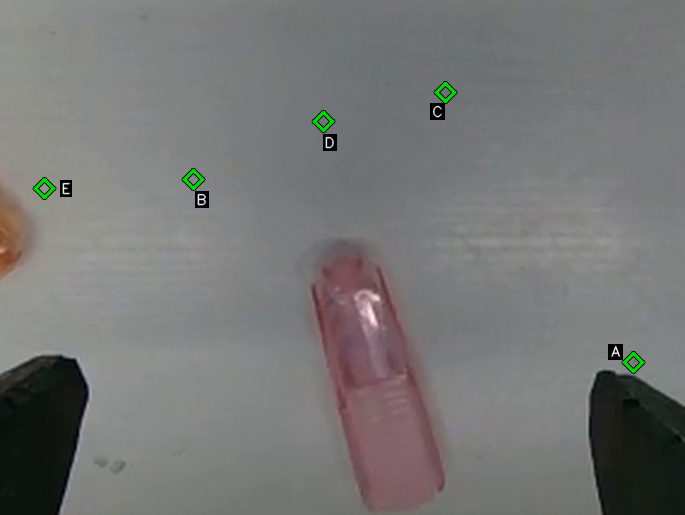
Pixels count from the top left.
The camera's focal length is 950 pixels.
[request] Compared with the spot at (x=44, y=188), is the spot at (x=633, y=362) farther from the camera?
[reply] yes
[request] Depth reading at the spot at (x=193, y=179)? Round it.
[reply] 25 centimeters
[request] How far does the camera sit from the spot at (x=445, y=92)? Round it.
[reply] 25 centimeters
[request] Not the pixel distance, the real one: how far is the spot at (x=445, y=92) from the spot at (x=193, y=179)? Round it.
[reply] 7 centimeters
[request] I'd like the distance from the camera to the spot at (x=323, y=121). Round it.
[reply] 25 centimeters
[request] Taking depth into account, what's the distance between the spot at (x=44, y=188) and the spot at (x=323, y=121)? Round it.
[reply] 7 centimeters
